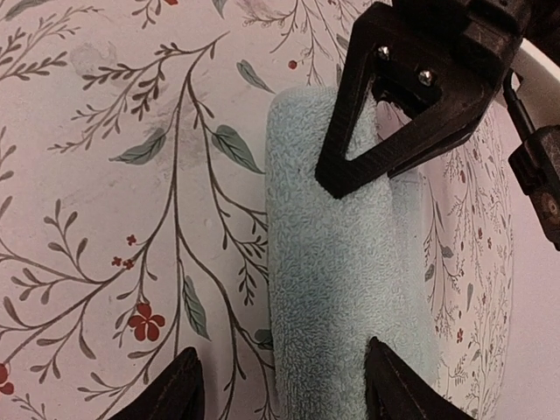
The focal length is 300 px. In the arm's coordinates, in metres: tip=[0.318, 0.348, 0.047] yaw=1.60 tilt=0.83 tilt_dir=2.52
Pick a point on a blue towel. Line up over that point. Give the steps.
Blue towel: pixel (345, 257)
Where the gripper would land: (236, 338)
Error right in the image ≈ 0.027 m
Error up in the image ≈ 0.035 m
Image right, in the arm's axes = (cos(yaw), sin(yaw)) = (cos(1.60), sin(1.60)) = (-0.029, 1.000)
Image up, in the arm's axes = (-sin(yaw), cos(yaw)) = (-1.000, -0.029)
Move = error right × image right + error up × image up = 0.027 × (-0.029, 1.000) + 0.035 × (-1.000, -0.029) = (-0.036, 0.026) m
Target = tip + move = (0.318, 0.348) + (-0.036, 0.026) = (0.282, 0.374) m
Distance to move = √((-0.036)² + 0.026²) = 0.044 m
Lined up already (within 0.02 m)? 0.044 ≥ 0.02, so no
